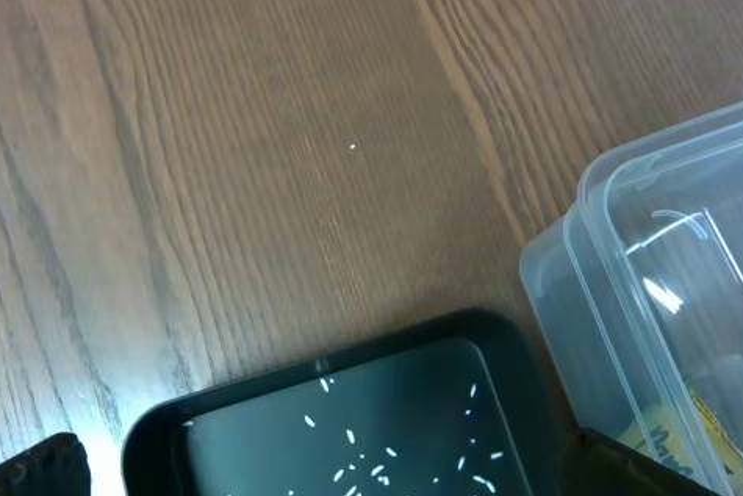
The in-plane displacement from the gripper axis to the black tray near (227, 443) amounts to 4.6 cm to the left and 11.5 cm down.
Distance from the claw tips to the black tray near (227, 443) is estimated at 17.5 cm.
